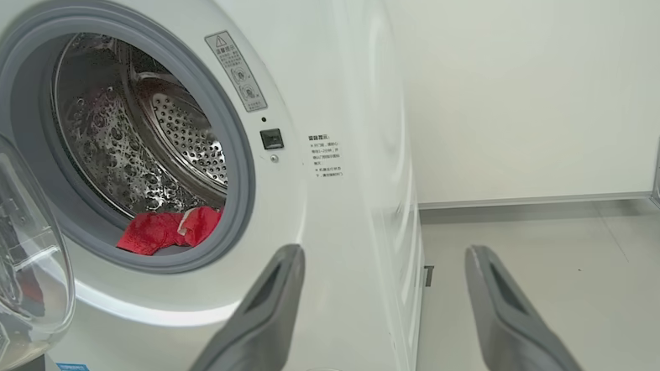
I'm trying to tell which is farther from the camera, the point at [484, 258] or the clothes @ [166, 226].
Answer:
Probably the clothes @ [166, 226].
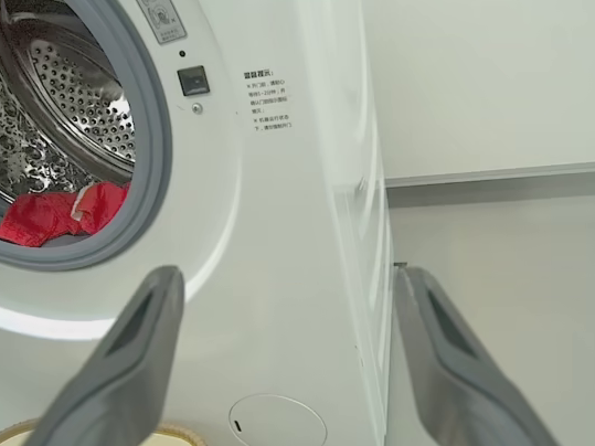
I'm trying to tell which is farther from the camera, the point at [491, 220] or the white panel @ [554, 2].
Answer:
Probably the point at [491, 220].
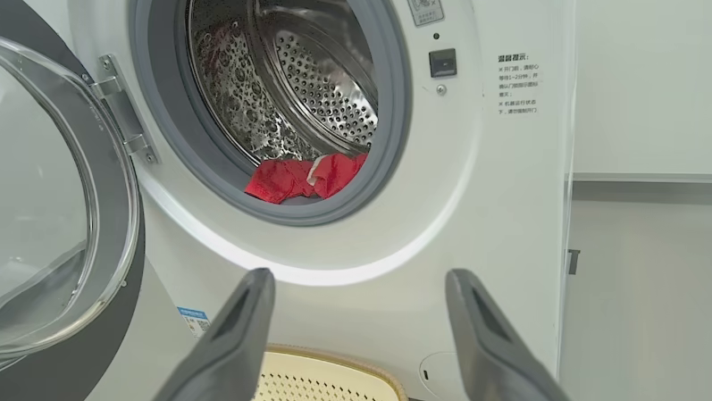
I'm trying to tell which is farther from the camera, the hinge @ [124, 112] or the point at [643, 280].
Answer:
Probably the point at [643, 280].
